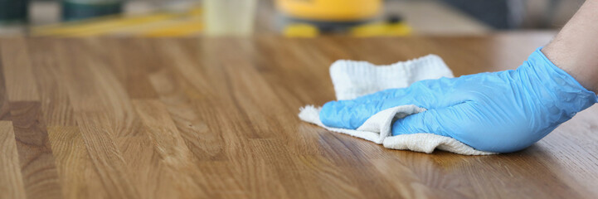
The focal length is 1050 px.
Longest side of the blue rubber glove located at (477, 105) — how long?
I'd say 20.9 centimetres.
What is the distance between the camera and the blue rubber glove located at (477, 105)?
Approximately 78.7 centimetres.
